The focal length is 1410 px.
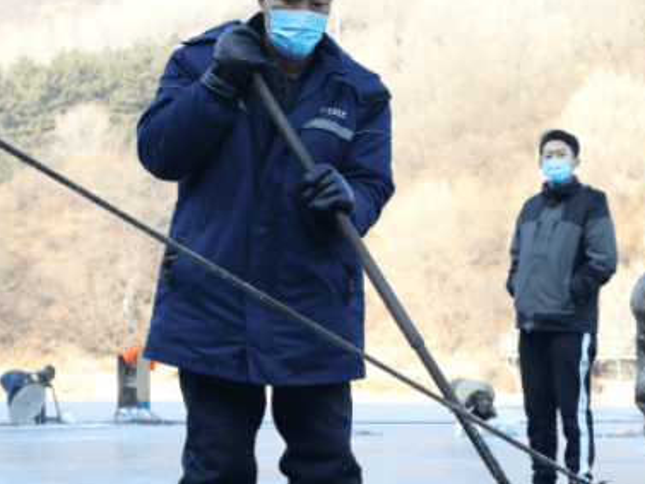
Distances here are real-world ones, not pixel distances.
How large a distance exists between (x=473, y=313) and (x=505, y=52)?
53.1ft

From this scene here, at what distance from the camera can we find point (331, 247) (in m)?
3.18

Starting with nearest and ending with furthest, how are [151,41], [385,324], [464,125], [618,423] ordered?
[618,423]
[385,324]
[464,125]
[151,41]

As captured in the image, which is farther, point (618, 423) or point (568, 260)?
point (618, 423)

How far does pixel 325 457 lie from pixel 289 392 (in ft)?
0.57

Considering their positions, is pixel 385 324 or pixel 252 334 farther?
pixel 385 324

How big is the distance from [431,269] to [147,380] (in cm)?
2752

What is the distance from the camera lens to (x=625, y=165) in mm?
39828

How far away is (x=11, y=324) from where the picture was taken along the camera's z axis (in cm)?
5559

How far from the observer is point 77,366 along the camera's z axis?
52.4 metres

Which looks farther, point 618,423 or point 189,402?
point 618,423

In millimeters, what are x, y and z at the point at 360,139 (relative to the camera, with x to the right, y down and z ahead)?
(90, -243, 3367)

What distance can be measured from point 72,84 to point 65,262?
17691mm

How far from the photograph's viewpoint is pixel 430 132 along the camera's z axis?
53.7 m

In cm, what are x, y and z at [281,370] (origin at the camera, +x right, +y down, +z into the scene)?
(-9, 28, 304)

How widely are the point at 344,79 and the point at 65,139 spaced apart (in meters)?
64.1

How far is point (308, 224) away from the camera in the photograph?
3142mm

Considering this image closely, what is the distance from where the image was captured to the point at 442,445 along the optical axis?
11.1 meters

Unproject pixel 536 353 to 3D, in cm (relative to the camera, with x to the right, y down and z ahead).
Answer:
(92, 48, 603)

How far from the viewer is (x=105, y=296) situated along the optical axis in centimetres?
5424

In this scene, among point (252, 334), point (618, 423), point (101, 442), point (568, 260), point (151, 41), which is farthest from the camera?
point (151, 41)

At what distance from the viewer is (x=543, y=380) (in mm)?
5960

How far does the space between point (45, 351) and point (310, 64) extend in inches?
2070
